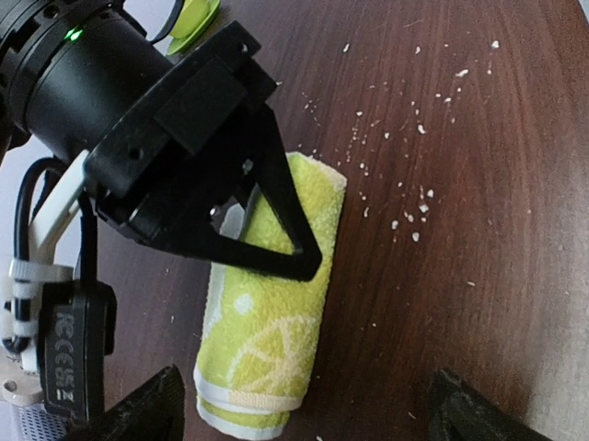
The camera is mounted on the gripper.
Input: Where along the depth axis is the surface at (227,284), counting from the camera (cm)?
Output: 12.9 centimetres.
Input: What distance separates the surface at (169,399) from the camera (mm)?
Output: 82 millimetres.
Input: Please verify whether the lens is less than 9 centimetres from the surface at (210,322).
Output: No.
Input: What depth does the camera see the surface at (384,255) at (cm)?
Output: 15.0 centimetres.
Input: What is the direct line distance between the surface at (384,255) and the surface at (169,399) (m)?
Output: 0.114 metres.
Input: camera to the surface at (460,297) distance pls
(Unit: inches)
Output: 4.8 inches.
